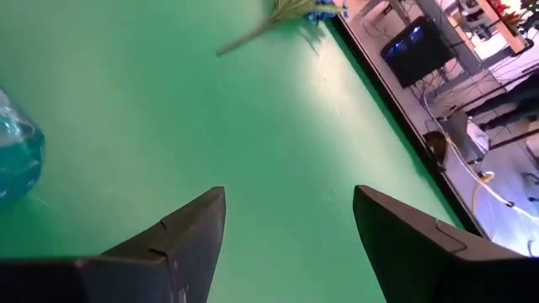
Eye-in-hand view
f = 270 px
Seen from the gripper's frame, the fingertips reach the blue vase by moving 0.11 metres left, 0.02 metres up and 0.01 metres forward.
